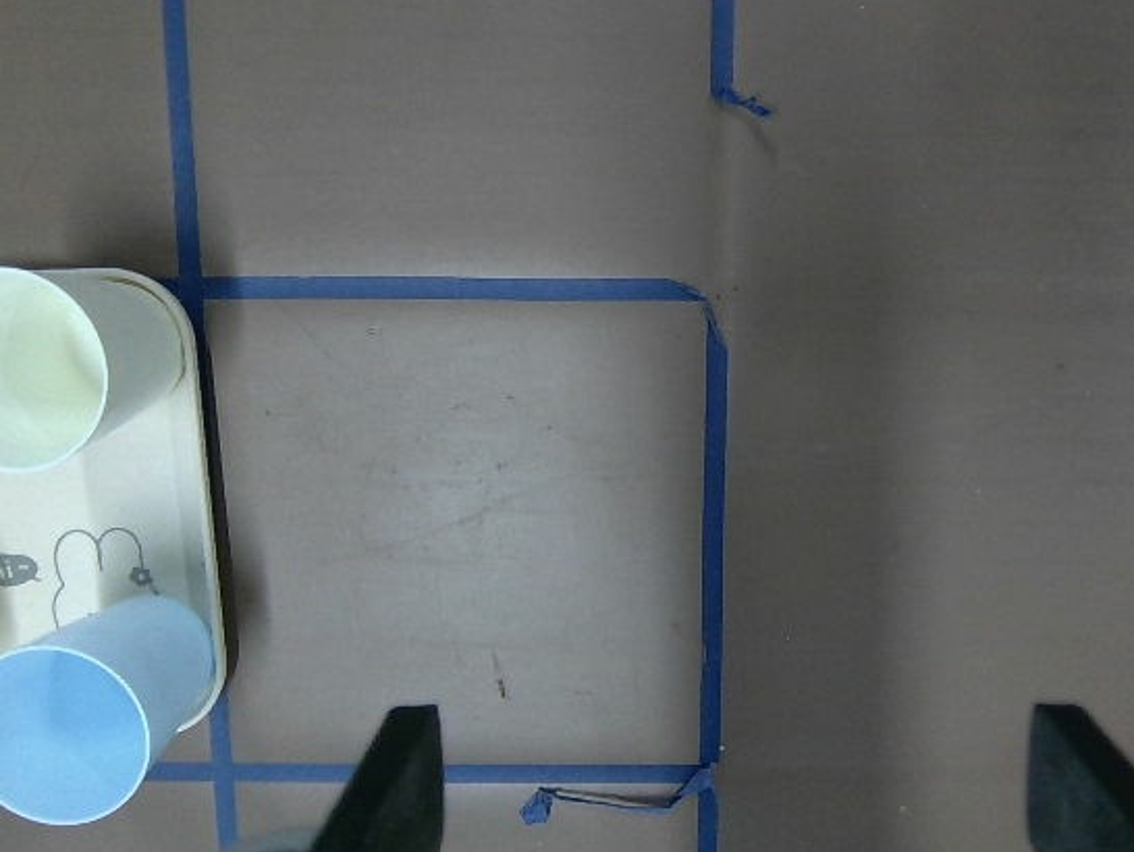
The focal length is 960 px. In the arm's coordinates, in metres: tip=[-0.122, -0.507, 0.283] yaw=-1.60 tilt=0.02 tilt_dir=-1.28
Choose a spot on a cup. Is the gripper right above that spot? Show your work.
Cup: pixel (98, 695)
Where the gripper would land: (690, 433)
Offset right in the picture ≈ -0.279 m
Offset up in the picture ≈ -0.116 m
Picture right, in the arm's axes = (cos(yaw), sin(yaw)) = (cos(-1.60), sin(-1.60)) = (-0.029, -1.000)
Picture up, in the arm's axes = (-sin(yaw), cos(yaw)) = (1.000, -0.029)
Move = offset right × picture right + offset up × picture up = -0.279 × (-0.029, -1.000) + (-0.116) × (1.000, -0.029) = (-0.108, 0.282) m
New position = tip + move = (-0.122, -0.507) + (-0.108, 0.282) = (-0.230, -0.225) m
Length of the move = √((-0.108)² + 0.282²) = 0.302 m
Lined up (within 0.02 m)? 0.302 ≥ 0.02, so no
